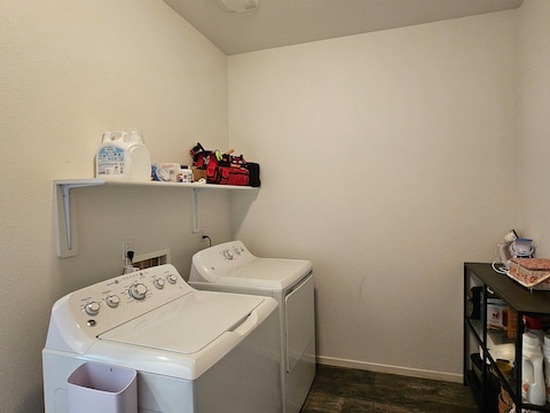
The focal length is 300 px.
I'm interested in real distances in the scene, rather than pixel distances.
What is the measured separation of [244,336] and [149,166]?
0.96 meters

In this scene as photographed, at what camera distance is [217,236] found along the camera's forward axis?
2.56m

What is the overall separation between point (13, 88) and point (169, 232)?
3.45 feet

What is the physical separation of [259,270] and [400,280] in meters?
1.10

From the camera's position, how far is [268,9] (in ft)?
6.66

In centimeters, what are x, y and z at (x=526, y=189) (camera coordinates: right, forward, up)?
(168, 183, 11)

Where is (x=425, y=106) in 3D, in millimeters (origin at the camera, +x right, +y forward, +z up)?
(1133, 2128, 750)

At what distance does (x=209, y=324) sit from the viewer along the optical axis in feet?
4.10

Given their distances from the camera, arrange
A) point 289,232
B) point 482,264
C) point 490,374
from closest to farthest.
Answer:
1. point 490,374
2. point 482,264
3. point 289,232

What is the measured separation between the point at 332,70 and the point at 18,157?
2.04 metres

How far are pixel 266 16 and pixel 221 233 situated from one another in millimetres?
1687

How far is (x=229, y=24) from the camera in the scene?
7.33 feet

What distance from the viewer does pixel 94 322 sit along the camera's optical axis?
1.24 m

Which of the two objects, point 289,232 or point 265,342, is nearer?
point 265,342

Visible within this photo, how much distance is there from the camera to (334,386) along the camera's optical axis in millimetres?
2187

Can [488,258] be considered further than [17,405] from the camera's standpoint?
Yes

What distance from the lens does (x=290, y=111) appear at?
8.28 feet

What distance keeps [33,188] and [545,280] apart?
2.37 m

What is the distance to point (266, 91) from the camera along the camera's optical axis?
2605 millimetres

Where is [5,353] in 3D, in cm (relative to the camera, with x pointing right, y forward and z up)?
(-100, 123, -55)

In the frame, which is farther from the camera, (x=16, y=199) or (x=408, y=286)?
(x=408, y=286)

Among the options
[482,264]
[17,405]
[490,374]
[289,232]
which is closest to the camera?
[17,405]

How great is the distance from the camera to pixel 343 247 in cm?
239
